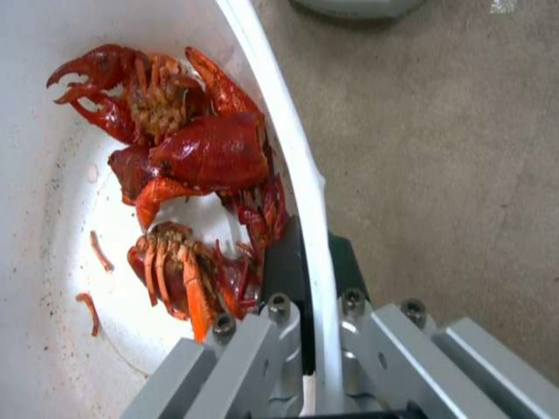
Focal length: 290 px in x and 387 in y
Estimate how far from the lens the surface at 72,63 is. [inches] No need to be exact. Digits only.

6

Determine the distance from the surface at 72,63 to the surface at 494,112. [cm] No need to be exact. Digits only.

75

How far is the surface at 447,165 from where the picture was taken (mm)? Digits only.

650

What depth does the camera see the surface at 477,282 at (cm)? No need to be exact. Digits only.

63

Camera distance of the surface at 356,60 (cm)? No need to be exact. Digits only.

72

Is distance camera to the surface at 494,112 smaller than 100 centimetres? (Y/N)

Y

